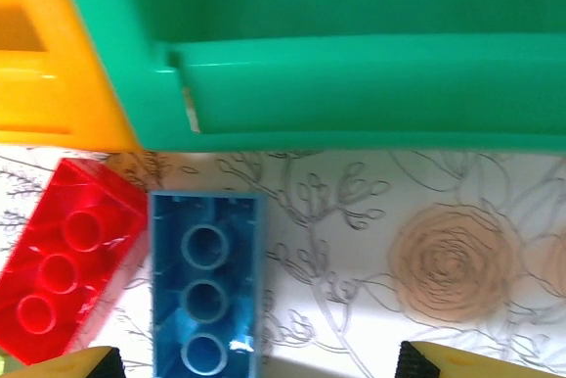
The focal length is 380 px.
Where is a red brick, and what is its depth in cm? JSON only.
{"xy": [58, 265], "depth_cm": 12.1}
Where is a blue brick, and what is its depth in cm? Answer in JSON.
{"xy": [204, 300], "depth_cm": 11.6}
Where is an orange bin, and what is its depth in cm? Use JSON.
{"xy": [19, 70], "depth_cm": 8.4}
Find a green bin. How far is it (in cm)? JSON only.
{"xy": [351, 70], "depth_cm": 8.0}
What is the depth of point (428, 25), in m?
0.113
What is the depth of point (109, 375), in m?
0.086
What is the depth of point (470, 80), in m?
0.080
